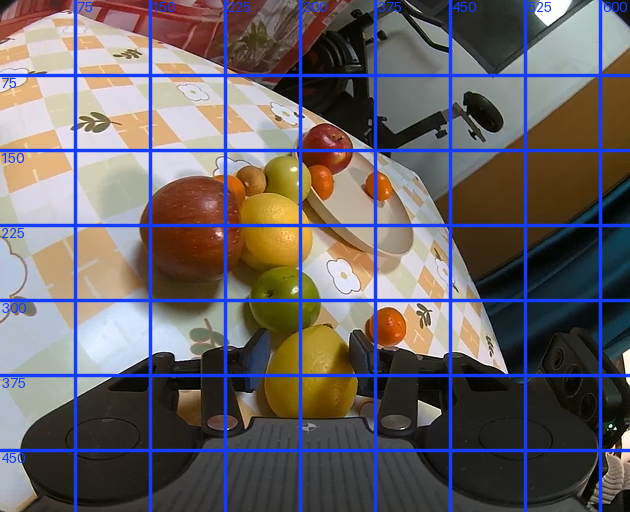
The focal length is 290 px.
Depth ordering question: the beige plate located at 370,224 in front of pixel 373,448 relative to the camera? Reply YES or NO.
NO
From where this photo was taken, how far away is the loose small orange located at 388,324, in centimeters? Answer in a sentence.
The distance from the camera to the loose small orange located at 388,324 comes out to 24.9 cm.
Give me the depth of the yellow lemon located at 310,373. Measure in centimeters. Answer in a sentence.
The camera is separated from the yellow lemon located at 310,373 by 13.3 cm.
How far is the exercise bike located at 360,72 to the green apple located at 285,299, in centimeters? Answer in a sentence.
Taking depth into account, the exercise bike located at 360,72 and the green apple located at 285,299 are 129.7 cm apart.
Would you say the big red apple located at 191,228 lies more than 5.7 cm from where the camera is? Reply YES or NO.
YES
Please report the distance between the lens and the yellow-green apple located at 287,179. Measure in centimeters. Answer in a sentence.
The yellow-green apple located at 287,179 sits 24.7 cm from the camera.
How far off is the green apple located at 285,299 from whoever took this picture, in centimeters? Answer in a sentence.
The green apple located at 285,299 is at a depth of 17.3 cm.
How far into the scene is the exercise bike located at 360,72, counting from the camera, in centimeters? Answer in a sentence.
The exercise bike located at 360,72 has a depth from the camera of 109.1 cm.
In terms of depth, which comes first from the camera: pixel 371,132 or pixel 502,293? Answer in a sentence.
Pixel 371,132 and pixel 502,293 differ in depth, and the closer of them is pixel 502,293.
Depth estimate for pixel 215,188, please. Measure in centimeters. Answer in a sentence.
The camera sees pixel 215,188 at a depth of 14.8 cm.
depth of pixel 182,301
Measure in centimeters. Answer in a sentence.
From the lens, pixel 182,301 is about 17.1 cm away.
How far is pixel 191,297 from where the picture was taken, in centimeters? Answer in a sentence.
Relative to the camera, pixel 191,297 sits at a depth of 17.7 cm.
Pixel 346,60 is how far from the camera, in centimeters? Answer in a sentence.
The camera is separated from pixel 346,60 by 106.4 cm.
